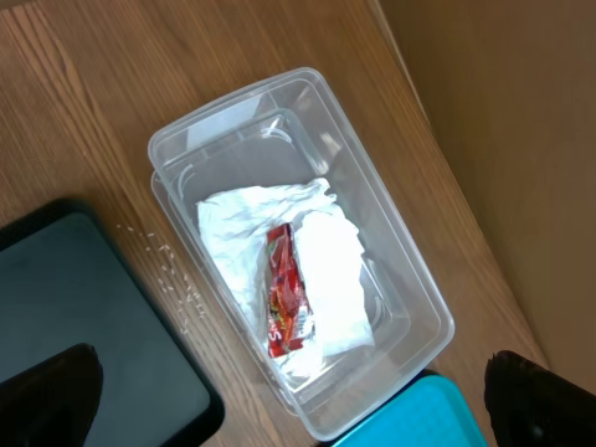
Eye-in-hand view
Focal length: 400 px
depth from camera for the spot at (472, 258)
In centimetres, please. Approximately 56 cm
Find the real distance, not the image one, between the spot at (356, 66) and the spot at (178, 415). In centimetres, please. Approximately 47 cm
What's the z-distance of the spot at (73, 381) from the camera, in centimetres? Approximately 8 cm
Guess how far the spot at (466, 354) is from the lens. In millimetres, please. Approximately 545 mm
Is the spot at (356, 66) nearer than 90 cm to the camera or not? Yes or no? Yes
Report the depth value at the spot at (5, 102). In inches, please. Approximately 16 in
